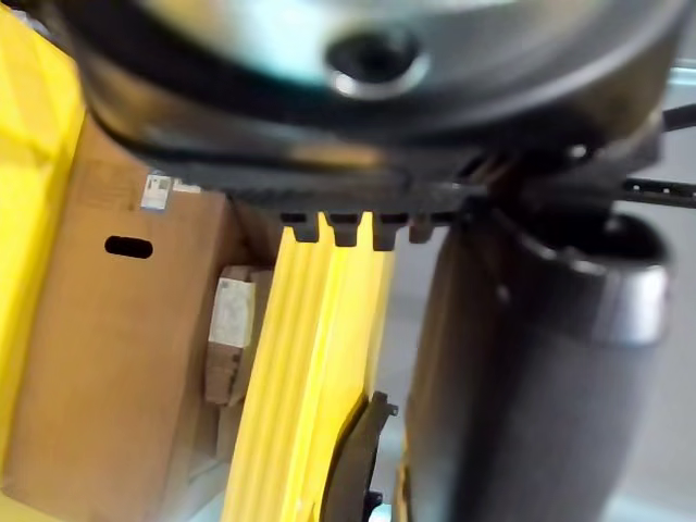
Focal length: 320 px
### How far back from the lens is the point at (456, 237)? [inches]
2.3 in

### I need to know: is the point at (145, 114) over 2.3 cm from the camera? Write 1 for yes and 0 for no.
1

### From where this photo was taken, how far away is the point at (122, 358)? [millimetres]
497 mm

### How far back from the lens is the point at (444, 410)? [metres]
0.060 m

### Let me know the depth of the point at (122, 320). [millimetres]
498 mm

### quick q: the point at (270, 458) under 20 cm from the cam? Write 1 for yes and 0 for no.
0

